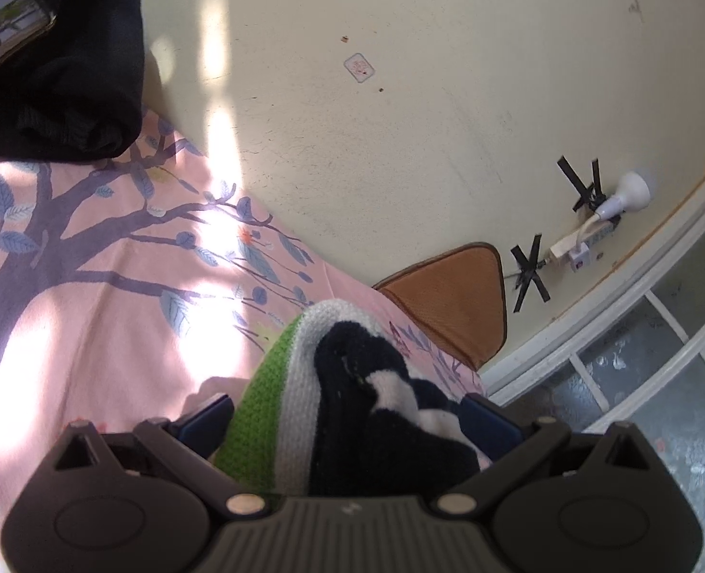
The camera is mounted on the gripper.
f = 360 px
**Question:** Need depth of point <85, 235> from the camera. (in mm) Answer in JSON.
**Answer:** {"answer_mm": 167}

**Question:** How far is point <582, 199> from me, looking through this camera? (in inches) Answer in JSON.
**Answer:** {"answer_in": 22.1}

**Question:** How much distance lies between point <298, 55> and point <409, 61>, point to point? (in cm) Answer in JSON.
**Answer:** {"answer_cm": 12.8}

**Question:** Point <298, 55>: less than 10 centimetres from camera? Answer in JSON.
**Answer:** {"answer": false}

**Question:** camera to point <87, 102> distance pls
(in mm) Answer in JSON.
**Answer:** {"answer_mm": 169}

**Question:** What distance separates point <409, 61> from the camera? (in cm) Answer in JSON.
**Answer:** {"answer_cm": 35.9}

